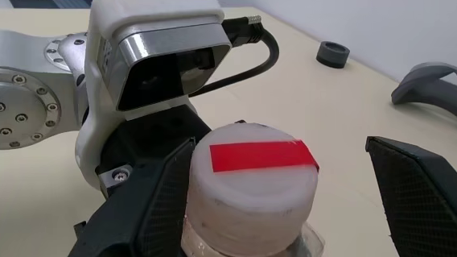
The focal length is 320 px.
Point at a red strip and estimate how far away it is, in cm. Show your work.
Position in the image: (240, 156)
Edge pixels: (211, 157), (311, 154)
Span in pixels = √((311 − 211)² + (157 − 154)²) = 100 px
Actual span ≈ 3.4 cm
Distance from the camera = focal length × actual span / span in pixels = 320 × 3.4 / 100 = 10.9 cm
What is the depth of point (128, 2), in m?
0.111
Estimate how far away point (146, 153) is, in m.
0.143
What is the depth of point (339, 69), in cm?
66.0
